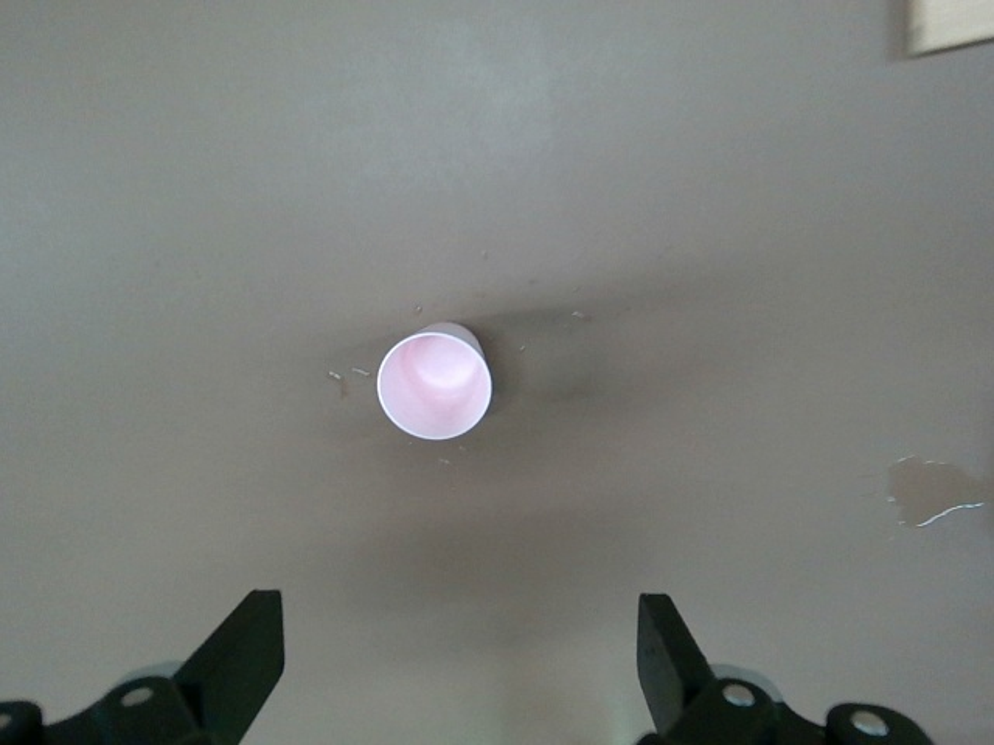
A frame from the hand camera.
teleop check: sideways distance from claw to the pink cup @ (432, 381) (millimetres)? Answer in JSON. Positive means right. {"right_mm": -46}
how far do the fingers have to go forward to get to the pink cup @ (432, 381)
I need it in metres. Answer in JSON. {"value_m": 0.322}
